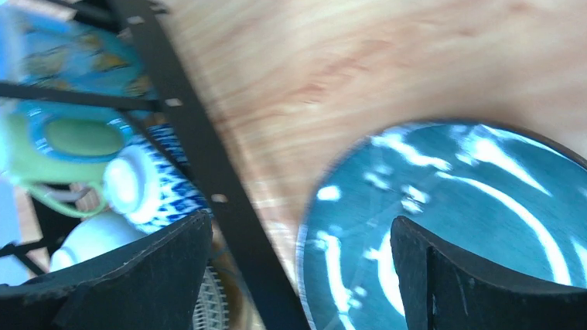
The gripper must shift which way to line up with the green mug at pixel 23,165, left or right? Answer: To line up with the green mug at pixel 23,165, the gripper must shift left.
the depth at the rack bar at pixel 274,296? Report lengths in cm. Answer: The estimated depth of the rack bar at pixel 274,296 from the camera is 24.8 cm.
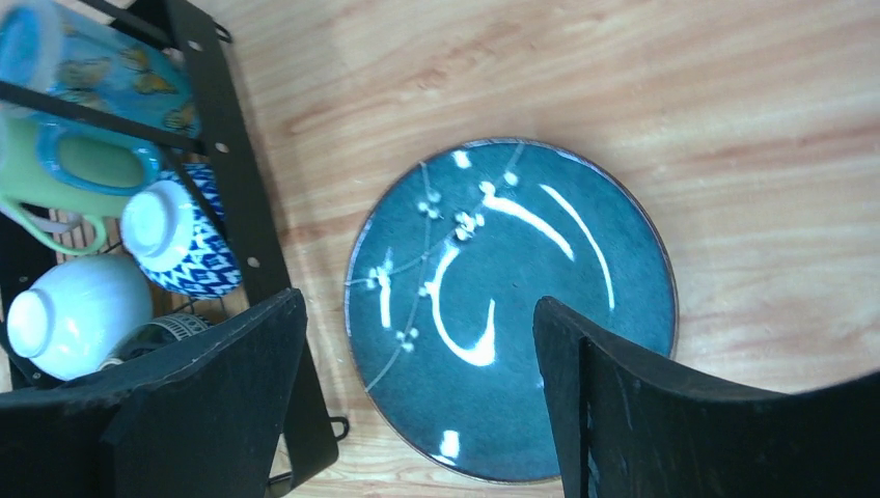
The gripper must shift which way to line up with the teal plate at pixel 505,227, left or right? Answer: To line up with the teal plate at pixel 505,227, the gripper must shift right.
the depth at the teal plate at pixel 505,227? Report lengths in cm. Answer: The estimated depth of the teal plate at pixel 505,227 from the camera is 29.4 cm.
